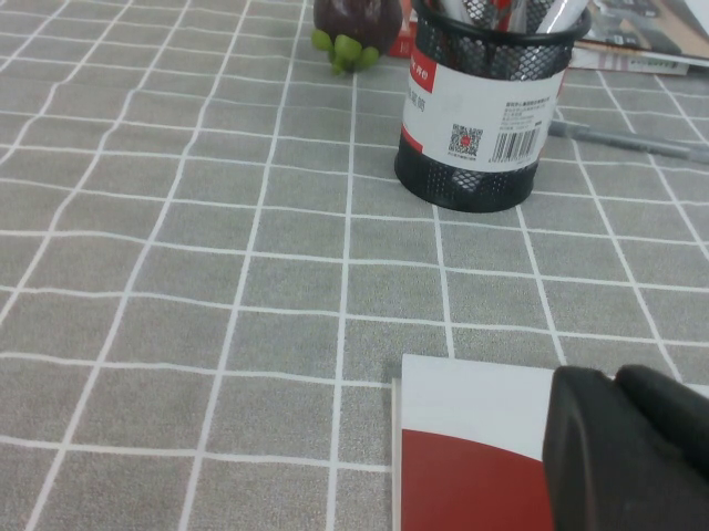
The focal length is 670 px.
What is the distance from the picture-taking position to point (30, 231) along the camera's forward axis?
0.33 m

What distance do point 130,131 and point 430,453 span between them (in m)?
0.28

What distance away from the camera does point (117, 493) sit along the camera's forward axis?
0.769ft

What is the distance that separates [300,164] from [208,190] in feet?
0.20

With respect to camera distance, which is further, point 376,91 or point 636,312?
point 376,91

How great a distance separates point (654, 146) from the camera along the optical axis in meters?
0.45

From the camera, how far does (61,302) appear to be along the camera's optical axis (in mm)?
300

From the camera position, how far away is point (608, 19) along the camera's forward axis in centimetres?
57.7

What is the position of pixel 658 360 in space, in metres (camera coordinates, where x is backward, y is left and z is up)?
(-0.302, -0.139, -0.038)

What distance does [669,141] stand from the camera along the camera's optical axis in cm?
45.1

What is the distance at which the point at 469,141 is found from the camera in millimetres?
353

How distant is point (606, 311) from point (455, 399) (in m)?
0.10

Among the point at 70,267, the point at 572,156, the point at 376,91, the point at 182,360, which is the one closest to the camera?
the point at 182,360

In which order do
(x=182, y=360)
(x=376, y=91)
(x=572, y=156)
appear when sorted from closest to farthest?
(x=182, y=360), (x=572, y=156), (x=376, y=91)

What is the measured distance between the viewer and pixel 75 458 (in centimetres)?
24.4

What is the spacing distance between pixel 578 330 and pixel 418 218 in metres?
0.11

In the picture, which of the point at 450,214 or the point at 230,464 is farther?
the point at 450,214

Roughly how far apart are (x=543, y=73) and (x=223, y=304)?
19.1cm

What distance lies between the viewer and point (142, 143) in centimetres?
40.4

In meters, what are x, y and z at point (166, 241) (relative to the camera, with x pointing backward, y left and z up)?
(-0.338, 0.091, 0.017)

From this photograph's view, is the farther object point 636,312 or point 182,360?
point 636,312

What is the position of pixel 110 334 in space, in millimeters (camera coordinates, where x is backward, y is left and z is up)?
(-289, 101, -26)

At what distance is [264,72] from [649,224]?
0.28 meters
